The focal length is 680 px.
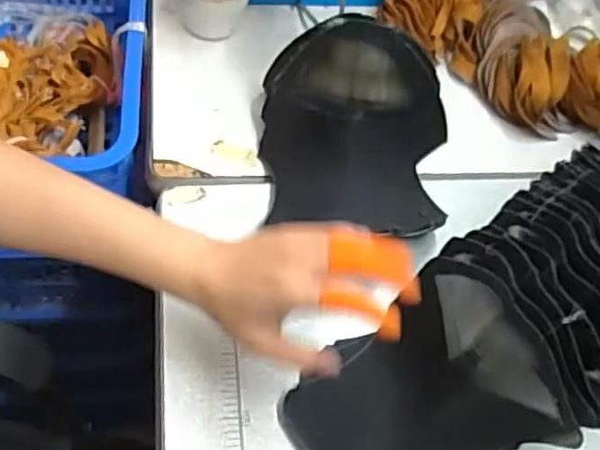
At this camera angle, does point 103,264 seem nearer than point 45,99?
Yes

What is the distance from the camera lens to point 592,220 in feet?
1.392

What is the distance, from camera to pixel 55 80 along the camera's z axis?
77.4cm

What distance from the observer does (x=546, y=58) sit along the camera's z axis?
2.223 feet

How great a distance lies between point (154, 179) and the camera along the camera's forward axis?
0.613 meters

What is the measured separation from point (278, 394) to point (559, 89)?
40.8cm

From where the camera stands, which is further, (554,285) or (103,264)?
(103,264)

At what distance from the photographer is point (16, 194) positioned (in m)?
0.431

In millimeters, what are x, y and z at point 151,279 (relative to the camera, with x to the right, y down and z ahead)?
(-102, 37, 456)

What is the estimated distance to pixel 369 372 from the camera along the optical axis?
49.2cm

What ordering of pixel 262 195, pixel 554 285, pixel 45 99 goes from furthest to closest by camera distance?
pixel 45 99
pixel 262 195
pixel 554 285

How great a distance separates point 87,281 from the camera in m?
0.771

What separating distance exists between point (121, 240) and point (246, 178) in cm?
20.0

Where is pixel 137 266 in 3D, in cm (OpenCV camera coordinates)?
(-11.0, 2.8, 45.3)

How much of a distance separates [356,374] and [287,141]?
230mm

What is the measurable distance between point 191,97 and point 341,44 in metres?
0.193

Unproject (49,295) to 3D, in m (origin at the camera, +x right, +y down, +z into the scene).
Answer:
(-0.298, 0.084, 0.789)

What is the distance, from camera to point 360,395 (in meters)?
0.482

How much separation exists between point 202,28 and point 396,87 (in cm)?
25.4

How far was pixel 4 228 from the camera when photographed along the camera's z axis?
438 millimetres

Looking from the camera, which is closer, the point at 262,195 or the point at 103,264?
the point at 103,264

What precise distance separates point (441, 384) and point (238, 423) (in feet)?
0.482

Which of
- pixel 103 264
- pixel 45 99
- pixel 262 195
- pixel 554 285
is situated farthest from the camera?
pixel 45 99
